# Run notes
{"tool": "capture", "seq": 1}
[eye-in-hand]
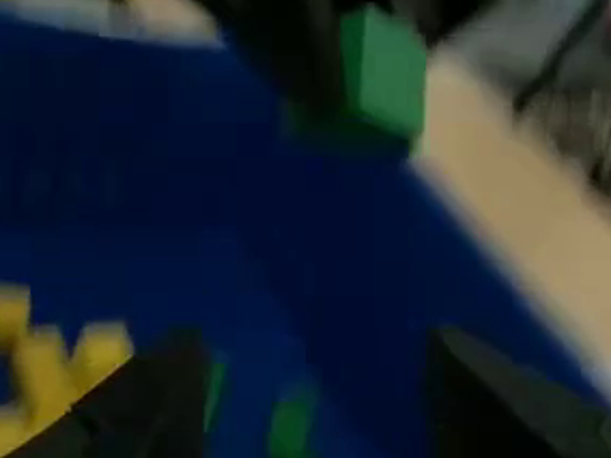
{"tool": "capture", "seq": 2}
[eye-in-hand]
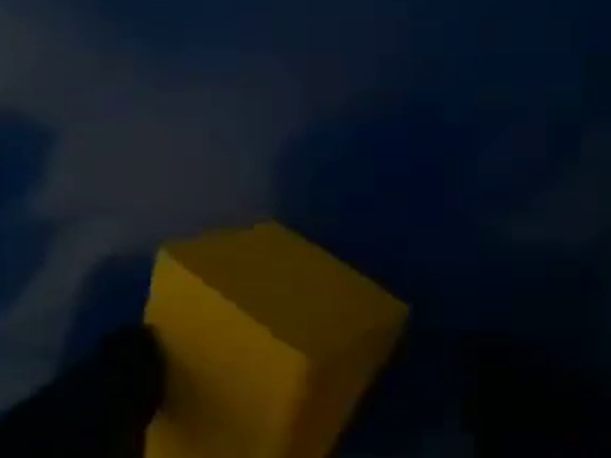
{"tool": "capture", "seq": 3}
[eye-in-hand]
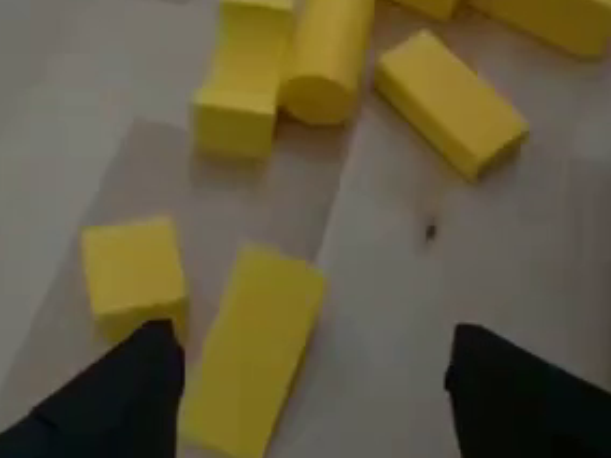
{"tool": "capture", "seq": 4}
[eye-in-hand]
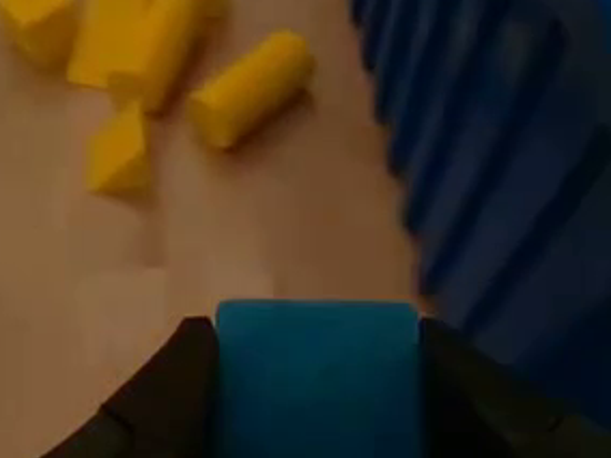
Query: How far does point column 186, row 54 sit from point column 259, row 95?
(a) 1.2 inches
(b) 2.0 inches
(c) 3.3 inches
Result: (b) 2.0 inches
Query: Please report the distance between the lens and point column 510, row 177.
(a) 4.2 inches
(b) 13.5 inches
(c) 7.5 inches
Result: (c) 7.5 inches
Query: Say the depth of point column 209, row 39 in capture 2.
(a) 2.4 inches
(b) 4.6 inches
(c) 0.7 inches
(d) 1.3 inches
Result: (b) 4.6 inches
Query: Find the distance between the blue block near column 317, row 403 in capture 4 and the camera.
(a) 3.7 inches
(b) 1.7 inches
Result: (a) 3.7 inches
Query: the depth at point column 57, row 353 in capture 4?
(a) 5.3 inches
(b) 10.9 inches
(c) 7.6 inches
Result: (b) 10.9 inches
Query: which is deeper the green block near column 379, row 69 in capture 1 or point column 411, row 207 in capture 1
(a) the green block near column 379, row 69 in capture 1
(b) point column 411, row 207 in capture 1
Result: (b) point column 411, row 207 in capture 1
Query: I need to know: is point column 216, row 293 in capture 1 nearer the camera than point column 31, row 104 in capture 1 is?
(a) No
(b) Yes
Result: (a) No
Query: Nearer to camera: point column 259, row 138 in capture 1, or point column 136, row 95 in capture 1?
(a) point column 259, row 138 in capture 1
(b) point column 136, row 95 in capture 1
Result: (b) point column 136, row 95 in capture 1
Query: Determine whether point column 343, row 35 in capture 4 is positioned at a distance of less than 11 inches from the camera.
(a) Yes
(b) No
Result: (b) No
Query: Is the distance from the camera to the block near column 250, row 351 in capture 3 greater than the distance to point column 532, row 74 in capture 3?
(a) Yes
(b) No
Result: (b) No
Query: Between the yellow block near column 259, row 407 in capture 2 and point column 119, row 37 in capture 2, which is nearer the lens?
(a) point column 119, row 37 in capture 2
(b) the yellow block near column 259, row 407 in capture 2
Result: (b) the yellow block near column 259, row 407 in capture 2
